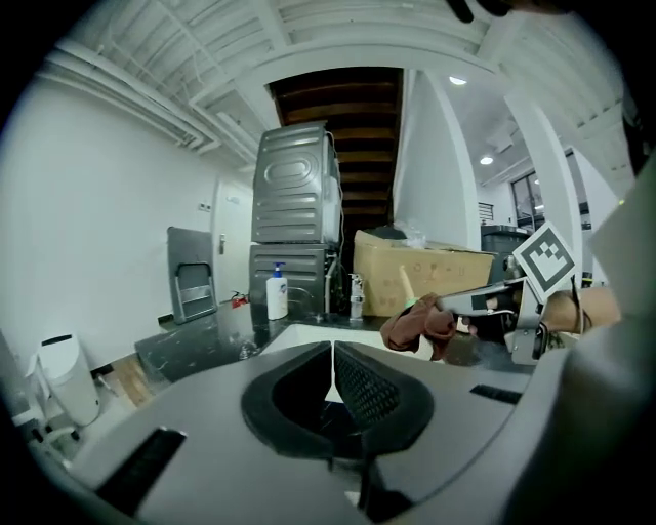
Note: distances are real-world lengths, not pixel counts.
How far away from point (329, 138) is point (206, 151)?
2.01m

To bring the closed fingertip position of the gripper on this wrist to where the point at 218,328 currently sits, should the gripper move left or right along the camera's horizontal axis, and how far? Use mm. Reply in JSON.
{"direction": "left", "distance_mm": 354}

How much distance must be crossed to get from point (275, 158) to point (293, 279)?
809 millimetres

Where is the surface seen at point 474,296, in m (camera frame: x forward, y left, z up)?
(0.157, -0.186, -0.042)

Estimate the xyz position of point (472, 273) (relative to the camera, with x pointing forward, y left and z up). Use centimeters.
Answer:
(47.9, -54.8, -3.4)

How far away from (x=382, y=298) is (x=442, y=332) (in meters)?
0.38

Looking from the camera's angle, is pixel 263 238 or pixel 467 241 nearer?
pixel 467 241

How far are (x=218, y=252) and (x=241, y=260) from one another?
56.7 centimetres

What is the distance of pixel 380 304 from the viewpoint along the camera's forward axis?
57.6 cm

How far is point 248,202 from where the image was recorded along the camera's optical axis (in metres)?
2.83

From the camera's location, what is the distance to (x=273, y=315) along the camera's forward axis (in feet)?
1.69

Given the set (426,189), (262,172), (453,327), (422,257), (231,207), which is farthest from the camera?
(231,207)

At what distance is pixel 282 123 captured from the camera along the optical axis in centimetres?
129.1

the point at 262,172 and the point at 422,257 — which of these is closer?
the point at 422,257

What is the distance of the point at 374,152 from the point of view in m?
1.56

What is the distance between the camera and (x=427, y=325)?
0.21 meters

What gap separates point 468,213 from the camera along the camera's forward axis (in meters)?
0.66

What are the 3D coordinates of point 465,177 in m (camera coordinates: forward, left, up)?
(0.648, -0.770, 0.495)

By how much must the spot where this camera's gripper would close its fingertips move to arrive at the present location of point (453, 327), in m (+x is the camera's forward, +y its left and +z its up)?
(0.078, -0.177, -0.041)

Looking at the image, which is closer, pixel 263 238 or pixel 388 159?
pixel 263 238

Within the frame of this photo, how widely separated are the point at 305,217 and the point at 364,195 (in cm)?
149.2

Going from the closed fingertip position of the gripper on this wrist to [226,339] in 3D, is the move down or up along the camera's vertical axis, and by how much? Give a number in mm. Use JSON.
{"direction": "down", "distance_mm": 148}

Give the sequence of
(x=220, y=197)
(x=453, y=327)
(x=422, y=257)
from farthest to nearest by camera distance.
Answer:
(x=220, y=197) → (x=422, y=257) → (x=453, y=327)

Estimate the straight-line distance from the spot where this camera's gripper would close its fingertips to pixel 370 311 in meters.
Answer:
0.53

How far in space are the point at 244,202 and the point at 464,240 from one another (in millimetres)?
3327

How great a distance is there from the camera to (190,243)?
1.52 metres

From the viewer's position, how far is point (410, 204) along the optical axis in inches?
62.19
